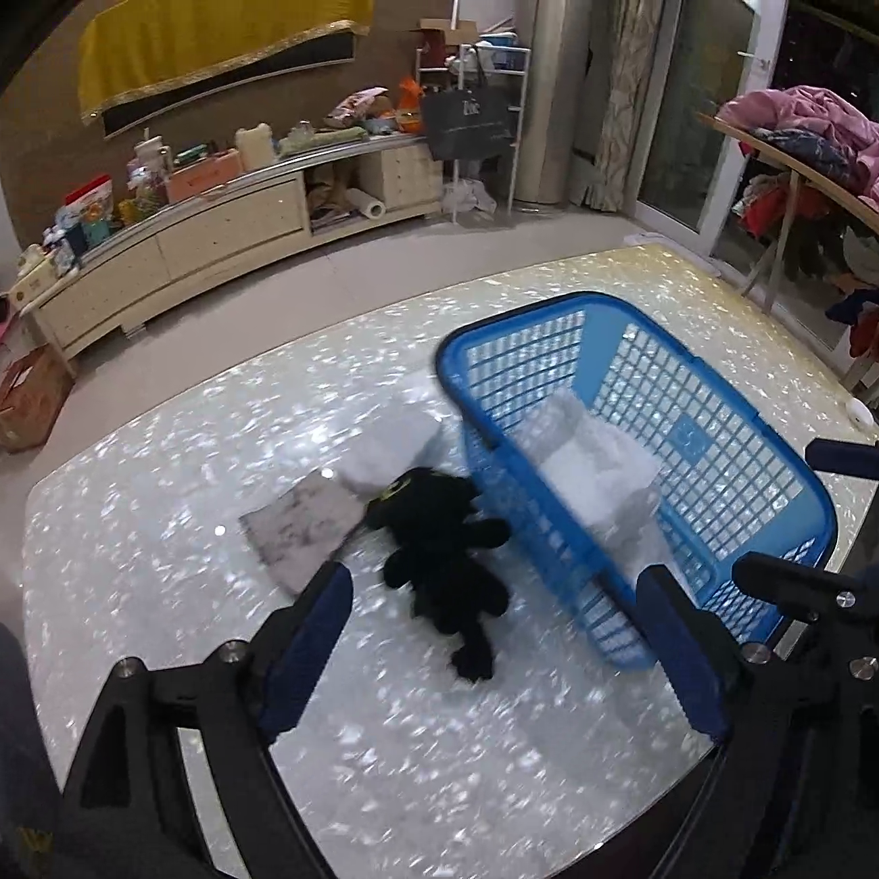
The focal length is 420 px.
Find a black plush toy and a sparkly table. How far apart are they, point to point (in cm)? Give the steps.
Black plush toy: at (448, 548), depth ≈ 27.2 cm
Sparkly table: at (168, 474), depth ≈ 33.3 cm
Difference across the image ≈ 30.8 cm
Depth difference = 33.3 - 27.2 = 6.1 cm
Total distance = √(difference across the image² + depth difference²) = √(30.8² + 6.1²) = 31.4 cm
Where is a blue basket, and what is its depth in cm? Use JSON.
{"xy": [621, 318], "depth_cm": 32.2}
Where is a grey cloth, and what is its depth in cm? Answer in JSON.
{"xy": [303, 528], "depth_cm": 30.8}
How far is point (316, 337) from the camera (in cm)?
46.0
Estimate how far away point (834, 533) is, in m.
0.199
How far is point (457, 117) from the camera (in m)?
1.169
